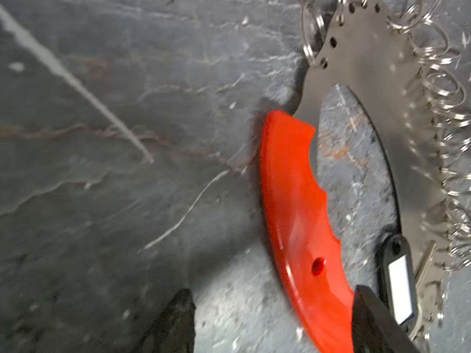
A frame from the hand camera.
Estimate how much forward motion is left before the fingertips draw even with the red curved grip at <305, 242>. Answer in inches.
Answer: about 1.0 in
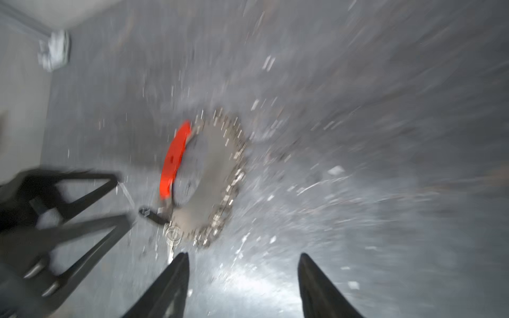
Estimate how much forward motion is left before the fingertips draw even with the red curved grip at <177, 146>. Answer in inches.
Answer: about 7.5 in
